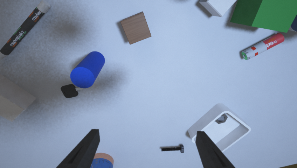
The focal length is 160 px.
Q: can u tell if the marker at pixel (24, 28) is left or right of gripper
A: left
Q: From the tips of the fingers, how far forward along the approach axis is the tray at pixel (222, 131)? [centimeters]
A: 23.5 centimeters
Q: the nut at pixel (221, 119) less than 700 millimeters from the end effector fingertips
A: yes
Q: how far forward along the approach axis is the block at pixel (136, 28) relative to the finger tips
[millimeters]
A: 165 millimeters
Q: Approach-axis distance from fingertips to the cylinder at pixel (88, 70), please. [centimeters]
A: 12.3 centimeters
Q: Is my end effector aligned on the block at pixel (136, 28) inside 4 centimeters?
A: no
